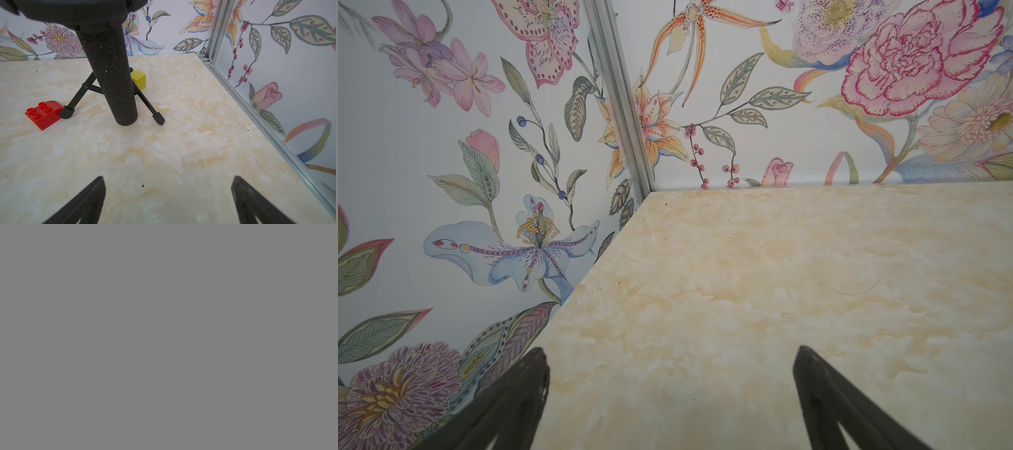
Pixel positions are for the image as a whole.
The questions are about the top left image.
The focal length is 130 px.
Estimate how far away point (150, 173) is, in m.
0.17
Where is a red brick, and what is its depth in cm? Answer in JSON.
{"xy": [43, 113], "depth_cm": 20.6}
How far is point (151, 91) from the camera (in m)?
0.29
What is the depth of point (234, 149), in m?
0.21
